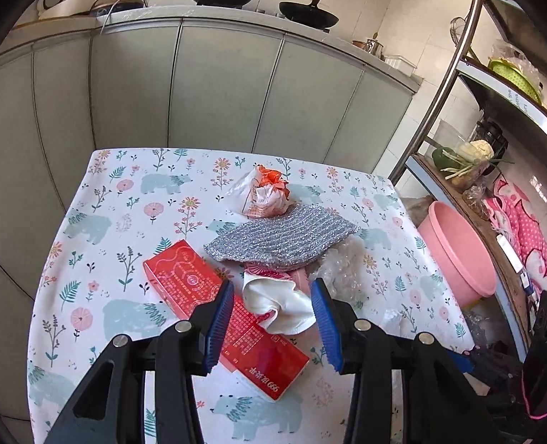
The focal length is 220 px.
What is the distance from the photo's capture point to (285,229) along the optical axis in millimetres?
215

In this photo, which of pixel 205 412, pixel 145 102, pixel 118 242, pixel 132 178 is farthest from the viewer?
pixel 145 102

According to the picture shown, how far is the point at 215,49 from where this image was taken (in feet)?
2.020

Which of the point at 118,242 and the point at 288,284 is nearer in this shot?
the point at 288,284

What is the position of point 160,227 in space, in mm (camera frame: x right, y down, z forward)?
(-112, 5, 199)

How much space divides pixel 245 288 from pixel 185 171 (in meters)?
0.202

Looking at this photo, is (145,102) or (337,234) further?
(145,102)

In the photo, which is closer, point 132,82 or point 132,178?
point 132,178

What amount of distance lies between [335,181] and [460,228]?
1.115 feet

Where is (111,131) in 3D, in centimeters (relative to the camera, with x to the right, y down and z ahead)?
(-70.8, -40.3, 71.2)

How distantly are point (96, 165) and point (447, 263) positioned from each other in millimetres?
533

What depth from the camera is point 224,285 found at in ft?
0.357

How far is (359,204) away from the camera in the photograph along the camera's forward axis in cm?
32.3

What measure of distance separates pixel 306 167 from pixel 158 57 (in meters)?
0.755

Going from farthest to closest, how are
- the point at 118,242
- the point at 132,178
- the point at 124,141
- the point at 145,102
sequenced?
1. the point at 124,141
2. the point at 145,102
3. the point at 132,178
4. the point at 118,242

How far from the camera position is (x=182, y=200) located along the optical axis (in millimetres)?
231

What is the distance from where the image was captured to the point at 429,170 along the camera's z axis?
1.728 ft

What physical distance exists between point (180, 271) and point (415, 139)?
0.733m

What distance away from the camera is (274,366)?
12.1 centimetres

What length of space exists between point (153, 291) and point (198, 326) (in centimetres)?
10.4

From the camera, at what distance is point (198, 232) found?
0.687ft

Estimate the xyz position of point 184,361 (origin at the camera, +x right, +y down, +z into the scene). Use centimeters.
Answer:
(-3.0, 4.7, 5.9)

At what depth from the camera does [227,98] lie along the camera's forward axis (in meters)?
0.785
